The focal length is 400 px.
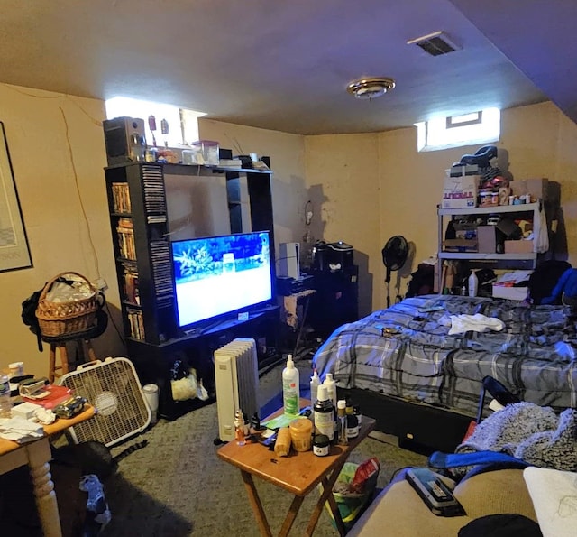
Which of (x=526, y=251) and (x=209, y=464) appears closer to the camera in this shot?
(x=209, y=464)

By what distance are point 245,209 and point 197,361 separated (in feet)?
5.51

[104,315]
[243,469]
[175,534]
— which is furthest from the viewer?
[104,315]

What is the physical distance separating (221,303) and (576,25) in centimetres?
258

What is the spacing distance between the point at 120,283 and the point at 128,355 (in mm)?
533

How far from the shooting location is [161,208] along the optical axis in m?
2.71

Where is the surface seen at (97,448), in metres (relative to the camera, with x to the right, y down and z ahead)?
(-1.07, 1.01, 2.26)

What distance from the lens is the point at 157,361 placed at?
2771 millimetres

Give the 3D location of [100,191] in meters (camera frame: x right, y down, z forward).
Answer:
(-1.39, -0.57, 2.97)

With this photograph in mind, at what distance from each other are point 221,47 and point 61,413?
72.3 inches

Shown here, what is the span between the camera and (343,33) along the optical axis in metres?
1.96

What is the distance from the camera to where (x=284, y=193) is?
14.8 feet

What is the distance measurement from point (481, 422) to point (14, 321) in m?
2.78

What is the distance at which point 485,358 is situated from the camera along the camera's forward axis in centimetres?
205

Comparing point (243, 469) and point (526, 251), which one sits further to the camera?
point (526, 251)

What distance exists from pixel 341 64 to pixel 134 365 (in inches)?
96.5

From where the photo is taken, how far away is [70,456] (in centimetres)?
219

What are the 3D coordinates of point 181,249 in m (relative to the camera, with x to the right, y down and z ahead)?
(-0.76, -0.13, 2.83)

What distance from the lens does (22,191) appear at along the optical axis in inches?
102

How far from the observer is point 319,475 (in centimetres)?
136

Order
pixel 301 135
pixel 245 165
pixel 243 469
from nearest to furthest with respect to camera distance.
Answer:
pixel 243 469 → pixel 245 165 → pixel 301 135

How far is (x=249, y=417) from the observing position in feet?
8.19
